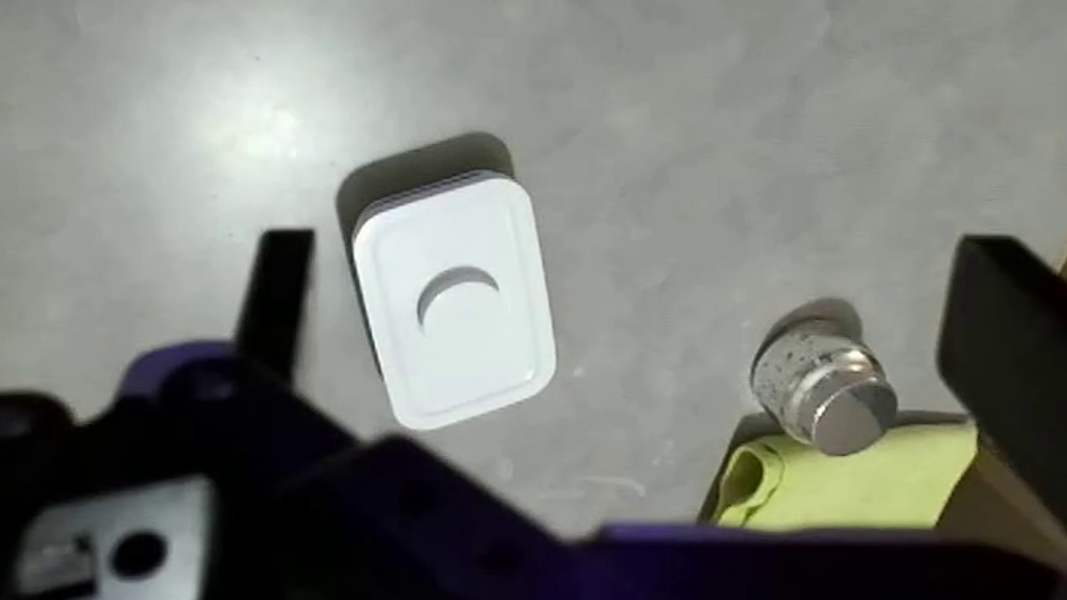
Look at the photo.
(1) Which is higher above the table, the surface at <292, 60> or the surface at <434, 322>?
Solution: The surface at <434, 322>.
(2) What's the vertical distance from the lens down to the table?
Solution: 57.6 centimeters.
